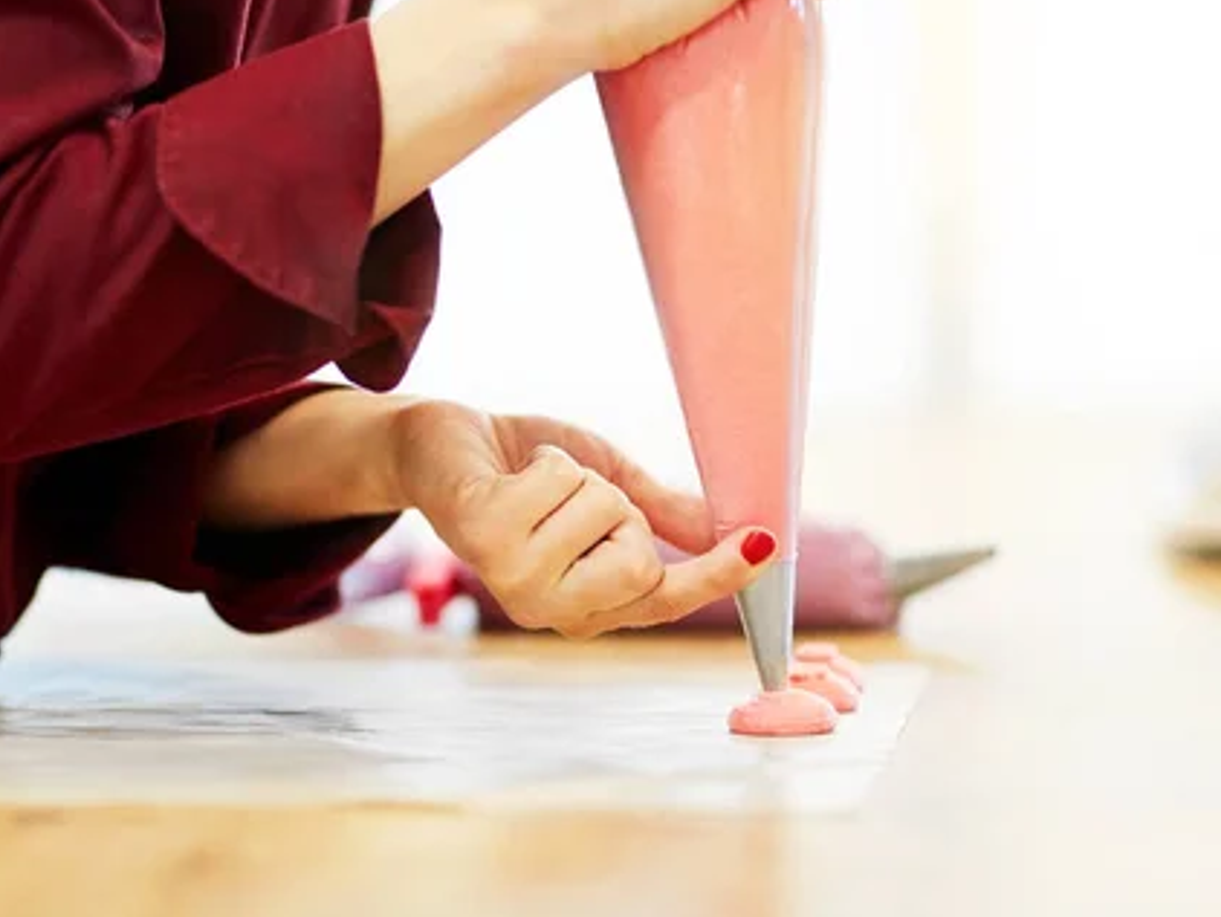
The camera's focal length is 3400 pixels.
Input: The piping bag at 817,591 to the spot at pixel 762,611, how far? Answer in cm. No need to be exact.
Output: about 40 cm
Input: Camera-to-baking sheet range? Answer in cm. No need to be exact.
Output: about 122 cm
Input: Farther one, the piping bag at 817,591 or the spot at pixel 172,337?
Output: the piping bag at 817,591
